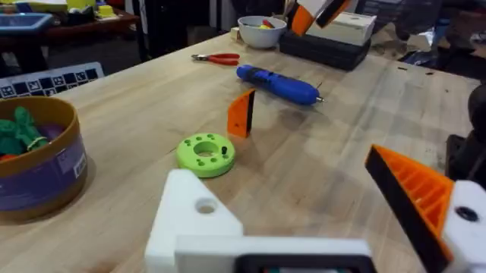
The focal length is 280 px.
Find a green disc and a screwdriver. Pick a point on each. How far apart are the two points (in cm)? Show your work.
Green disc: at (205, 152), depth ≈ 44.2 cm
Screwdriver: at (287, 87), depth ≈ 58.4 cm
Difference in the image plane ≈ 20.3 cm
Depth difference = 58.4 − 44.2 = 14.2 cm
Straight-line distance = √(difference in the image plane² + depth difference²) = √(20.3² + 14.2²) = 24.8 cm
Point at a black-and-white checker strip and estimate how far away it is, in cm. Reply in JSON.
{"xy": [46, 83], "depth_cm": 137.0}
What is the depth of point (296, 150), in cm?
46.5
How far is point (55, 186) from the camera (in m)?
0.319
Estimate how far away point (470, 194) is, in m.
0.152
